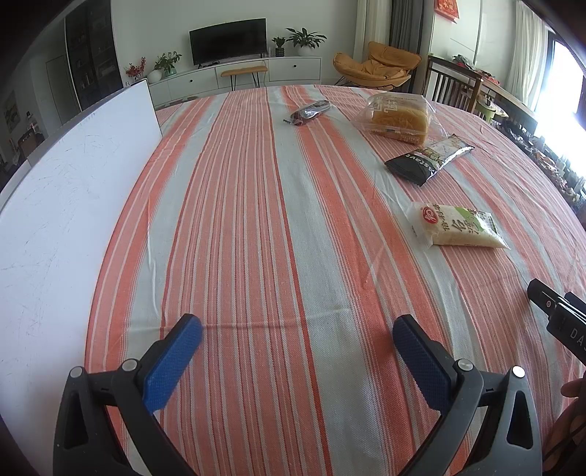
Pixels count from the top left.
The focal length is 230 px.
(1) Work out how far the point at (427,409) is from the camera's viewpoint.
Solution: about 0.081 m
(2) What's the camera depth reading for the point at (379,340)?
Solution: about 0.107 m
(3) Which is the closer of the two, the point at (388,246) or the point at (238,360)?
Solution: the point at (238,360)
